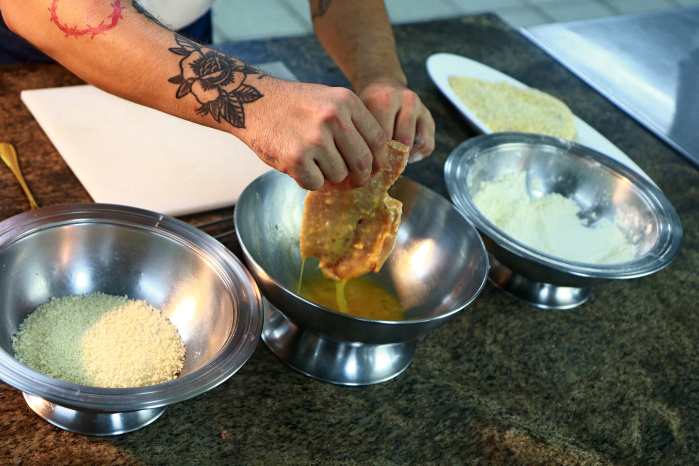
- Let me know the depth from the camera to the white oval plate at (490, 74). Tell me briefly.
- Approximately 1247 mm.
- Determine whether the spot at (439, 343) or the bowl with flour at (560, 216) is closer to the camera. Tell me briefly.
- It's the spot at (439, 343).
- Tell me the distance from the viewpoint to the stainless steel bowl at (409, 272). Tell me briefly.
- Maybe 885 mm.
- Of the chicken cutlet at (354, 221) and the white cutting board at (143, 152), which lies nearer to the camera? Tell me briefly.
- Looks like the chicken cutlet.
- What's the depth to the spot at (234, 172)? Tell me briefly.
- Estimated at 984 mm.
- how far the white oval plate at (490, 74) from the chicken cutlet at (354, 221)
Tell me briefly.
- The distance is about 514 mm.
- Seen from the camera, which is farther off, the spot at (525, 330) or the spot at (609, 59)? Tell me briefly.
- The spot at (609, 59) is further.
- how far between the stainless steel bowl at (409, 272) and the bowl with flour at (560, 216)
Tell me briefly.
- They're about 211 mm apart.
